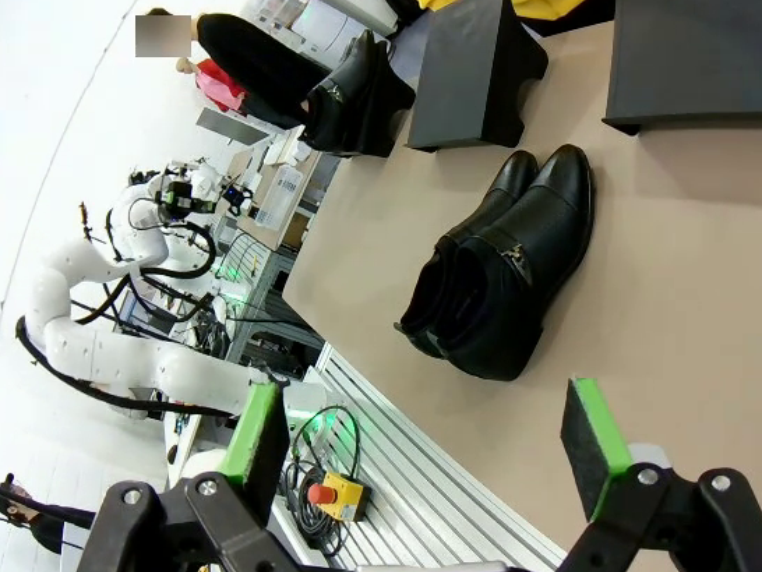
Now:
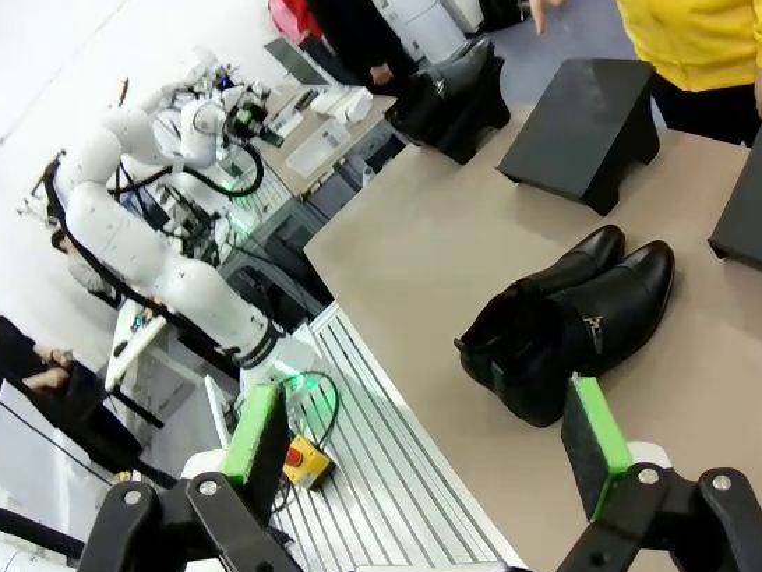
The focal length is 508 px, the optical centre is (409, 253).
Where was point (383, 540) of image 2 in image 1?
[434, 550]
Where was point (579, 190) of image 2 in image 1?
[478, 131]
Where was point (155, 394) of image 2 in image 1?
hidden
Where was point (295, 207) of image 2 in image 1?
[279, 260]
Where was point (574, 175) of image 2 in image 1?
[470, 119]
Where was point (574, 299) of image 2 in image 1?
[489, 238]
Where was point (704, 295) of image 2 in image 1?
[630, 180]
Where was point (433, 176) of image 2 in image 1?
[366, 180]
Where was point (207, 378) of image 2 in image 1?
hidden
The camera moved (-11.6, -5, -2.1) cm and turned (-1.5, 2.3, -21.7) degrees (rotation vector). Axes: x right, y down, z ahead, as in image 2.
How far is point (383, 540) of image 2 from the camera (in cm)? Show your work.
Match in image 1: (434, 550)
Lens distortion: too large to triangulate
Estimated depth ≈ 71.4 cm
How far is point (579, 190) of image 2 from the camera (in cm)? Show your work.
Match in image 1: (478, 131)
Lens distortion: too large to triangulate
Estimated depth ≈ 67.3 cm
